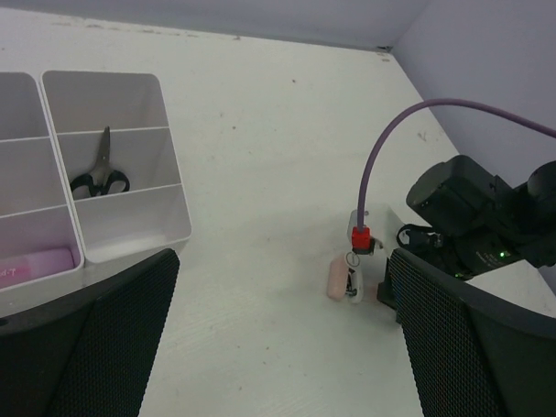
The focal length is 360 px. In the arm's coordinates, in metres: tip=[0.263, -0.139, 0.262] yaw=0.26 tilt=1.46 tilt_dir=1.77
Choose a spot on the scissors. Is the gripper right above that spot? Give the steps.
Scissors: pixel (102, 177)
Where the gripper would land: (169, 375)
Gap right in the image ≈ -0.106 m
Gap up in the image ≈ 0.162 m
Image right, in the arm's axes = (cos(yaw), sin(yaw)) = (cos(0.26), sin(0.26)) = (0.966, 0.257)
Image up, in the arm's axes = (-sin(yaw), cos(yaw)) = (-0.257, 0.966)
Move = gap right × image right + gap up × image up = -0.106 × (0.966, 0.257) + 0.162 × (-0.257, 0.966) = (-0.144, 0.129) m
Target = tip + move = (0.263, -0.139) + (-0.144, 0.129) = (0.119, -0.010) m
Distance to move = √((-0.144)² + 0.129²) = 0.193 m
Lined up (within 0.02 m)? 0.193 ≥ 0.02, so no
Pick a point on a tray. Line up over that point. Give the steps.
Tray: pixel (133, 215)
Where the gripper would land: (169, 375)
Gap right in the image ≈ -0.069 m
Gap up in the image ≈ 0.129 m
Image right, in the arm's axes = (cos(yaw), sin(yaw)) = (cos(0.26), sin(0.26)) = (0.966, 0.257)
Image up, in the arm's axes = (-sin(yaw), cos(yaw)) = (-0.257, 0.966)
Move = gap right × image right + gap up × image up = -0.069 × (0.966, 0.257) + 0.129 × (-0.257, 0.966) = (-0.100, 0.107) m
Target = tip + move = (0.263, -0.139) + (-0.100, 0.107) = (0.163, -0.032) m
Distance to move = √((-0.100)² + 0.107²) = 0.146 m
Lined up before moving (within 0.02 m)? 0.146 ≥ 0.02, so no
